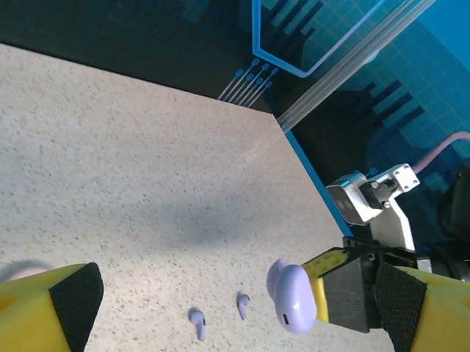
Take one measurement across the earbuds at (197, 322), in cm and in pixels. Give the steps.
Actual size ≈ 3.1 cm
Endpoints: (197, 309), (197, 336)
Apparent size = 336 − 309 = 27 px
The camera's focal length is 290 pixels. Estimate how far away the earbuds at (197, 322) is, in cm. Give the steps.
Distance = focal length × actual size / apparent size = 290 × 3.1 / 27 = 33.3 cm
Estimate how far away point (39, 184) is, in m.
0.322
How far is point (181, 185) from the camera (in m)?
0.461
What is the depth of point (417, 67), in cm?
66.4
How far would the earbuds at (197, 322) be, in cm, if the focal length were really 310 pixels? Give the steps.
Distance = focal length × actual size / apparent size = 310 × 3.1 / 27 = 35.6 cm
